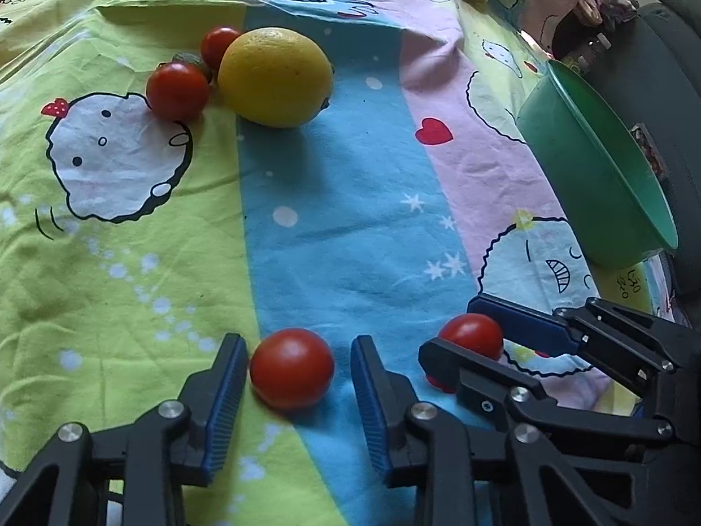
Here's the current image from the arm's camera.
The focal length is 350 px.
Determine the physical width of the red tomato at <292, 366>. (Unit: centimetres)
2.8
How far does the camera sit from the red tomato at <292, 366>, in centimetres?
10.7
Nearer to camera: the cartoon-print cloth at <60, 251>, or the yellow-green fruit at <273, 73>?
cartoon-print cloth
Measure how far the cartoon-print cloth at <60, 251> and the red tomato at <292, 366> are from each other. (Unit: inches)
3.6
